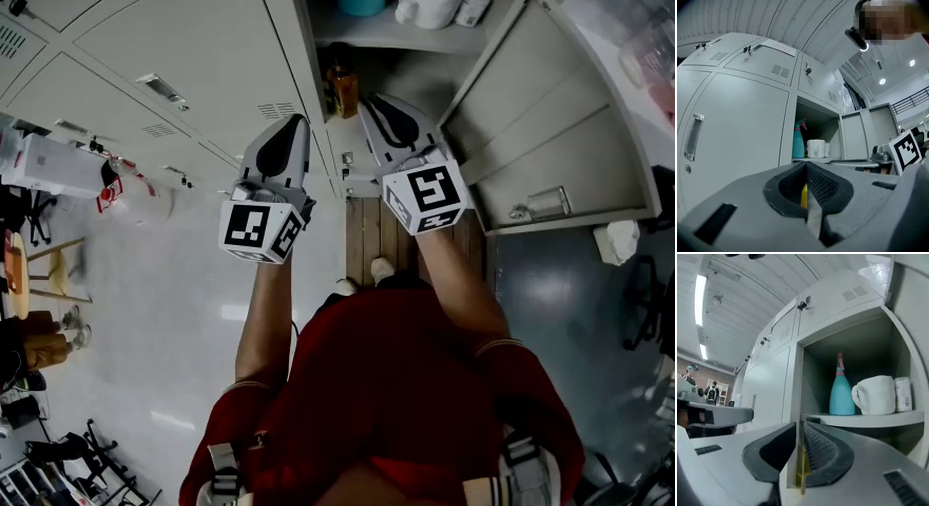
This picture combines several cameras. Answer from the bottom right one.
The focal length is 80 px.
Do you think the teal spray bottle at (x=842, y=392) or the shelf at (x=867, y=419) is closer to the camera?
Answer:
The shelf.
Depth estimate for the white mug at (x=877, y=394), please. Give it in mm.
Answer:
155 mm.
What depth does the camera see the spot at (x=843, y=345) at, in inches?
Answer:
9.7 in.
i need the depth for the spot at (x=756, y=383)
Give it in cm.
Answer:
38.4 cm.
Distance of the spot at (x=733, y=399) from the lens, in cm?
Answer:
336.0 cm.
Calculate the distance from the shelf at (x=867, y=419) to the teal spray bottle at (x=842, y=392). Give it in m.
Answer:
0.118 m.
